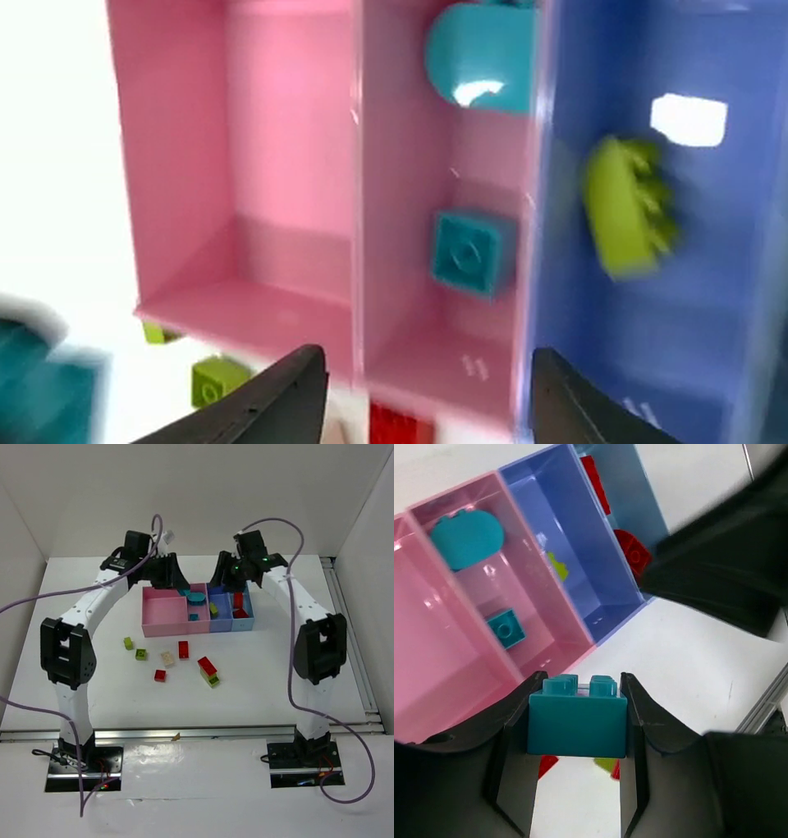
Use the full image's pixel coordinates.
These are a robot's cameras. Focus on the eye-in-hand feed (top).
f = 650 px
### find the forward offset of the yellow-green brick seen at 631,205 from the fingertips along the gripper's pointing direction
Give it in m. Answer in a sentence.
Along the gripper's pointing direction, the yellow-green brick seen at 631,205 lies ahead of the fingertips by 0.096 metres.

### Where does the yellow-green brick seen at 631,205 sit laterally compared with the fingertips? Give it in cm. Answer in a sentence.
Centering the tool tip on the yellow-green brick seen at 631,205 calls for a sideways translation of 7.2 centimetres to the right.

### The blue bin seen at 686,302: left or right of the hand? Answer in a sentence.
The blue bin seen at 686,302 lies to the gripper's right.

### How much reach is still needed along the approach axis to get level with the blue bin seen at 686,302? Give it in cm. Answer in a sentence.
The forward offset of the blue bin seen at 686,302 from the gripper's fingertips along the gripper's pointing direction is 8.6 centimetres.

